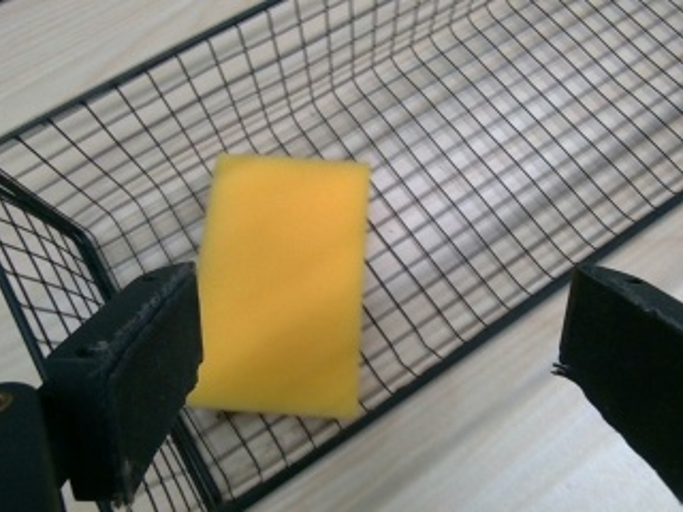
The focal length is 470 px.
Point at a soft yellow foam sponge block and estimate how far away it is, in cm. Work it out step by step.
Position in the image: (280, 261)
Edge pixels: (272, 413), (289, 159)
Size in the image = sqrt((289 - 272)^2 + (413 - 159)^2) = 255 px
True size ≈ 10.3 cm
Depth = focal length * true size / size in the image = 470 * 10.3 / 255 = 19.0 cm
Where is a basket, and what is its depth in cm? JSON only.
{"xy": [541, 118], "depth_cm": 24.2}
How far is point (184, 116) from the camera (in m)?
0.248
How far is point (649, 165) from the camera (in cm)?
23.3
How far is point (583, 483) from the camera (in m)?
0.191
